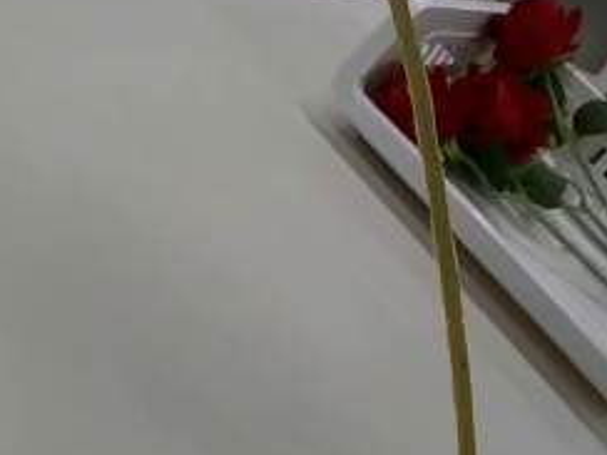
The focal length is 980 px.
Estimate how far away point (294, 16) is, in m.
0.937
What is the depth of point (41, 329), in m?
0.446
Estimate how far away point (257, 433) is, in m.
0.477
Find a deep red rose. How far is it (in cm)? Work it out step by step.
Pixel: (528, 33)
Endpoints: (496, 49), (581, 13)
Size in the image = sqrt((581 - 496)^2 + (49 - 13)^2) = 92 px
Physical size ≈ 8.1 cm
Distance = focal length * physical size / size in the image = 980 * 8.1 / 92 = 86.3 cm
